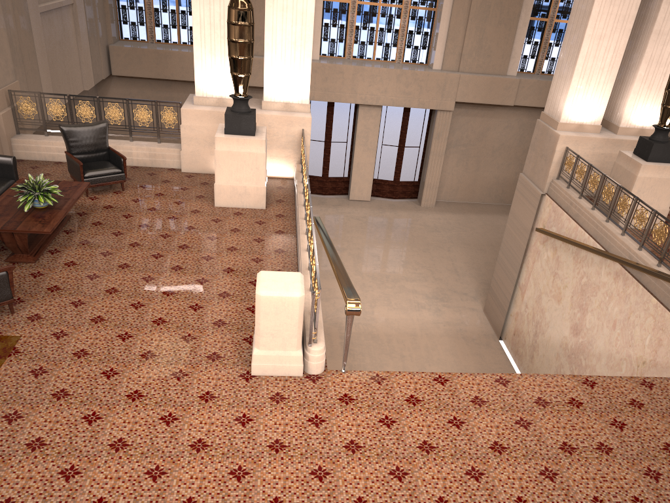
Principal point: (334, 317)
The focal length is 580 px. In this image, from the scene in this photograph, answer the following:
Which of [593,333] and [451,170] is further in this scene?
[451,170]

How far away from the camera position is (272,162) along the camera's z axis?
9.03 m

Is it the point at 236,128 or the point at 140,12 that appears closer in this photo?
the point at 236,128

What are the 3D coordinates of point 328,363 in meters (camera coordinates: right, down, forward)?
(-0.11, 0.81, 10.11)

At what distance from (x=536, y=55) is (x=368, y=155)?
5.29m

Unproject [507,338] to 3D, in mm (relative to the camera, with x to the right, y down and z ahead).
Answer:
(3289, 404, 10996)

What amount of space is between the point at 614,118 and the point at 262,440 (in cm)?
853

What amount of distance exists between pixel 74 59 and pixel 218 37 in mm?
5767

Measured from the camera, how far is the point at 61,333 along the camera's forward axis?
17.1 ft

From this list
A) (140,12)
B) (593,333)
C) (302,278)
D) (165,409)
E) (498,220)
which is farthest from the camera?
(498,220)

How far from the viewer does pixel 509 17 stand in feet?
47.7

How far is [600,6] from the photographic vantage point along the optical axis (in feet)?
27.7

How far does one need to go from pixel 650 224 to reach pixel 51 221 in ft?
22.9

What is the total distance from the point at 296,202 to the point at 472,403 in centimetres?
411

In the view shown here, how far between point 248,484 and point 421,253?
431 inches

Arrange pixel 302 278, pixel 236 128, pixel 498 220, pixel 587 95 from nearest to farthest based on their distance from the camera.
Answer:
1. pixel 302 278
2. pixel 236 128
3. pixel 587 95
4. pixel 498 220

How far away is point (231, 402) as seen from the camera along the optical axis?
4639mm

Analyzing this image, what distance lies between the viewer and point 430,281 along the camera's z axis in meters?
13.0

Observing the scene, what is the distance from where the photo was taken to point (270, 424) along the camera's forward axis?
14.6ft

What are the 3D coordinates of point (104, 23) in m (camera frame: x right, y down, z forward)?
(-5.54, -7.05, 13.84)

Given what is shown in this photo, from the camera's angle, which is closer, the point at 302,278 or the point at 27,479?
the point at 27,479

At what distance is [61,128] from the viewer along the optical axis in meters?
7.69

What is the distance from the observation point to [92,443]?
4.15 meters
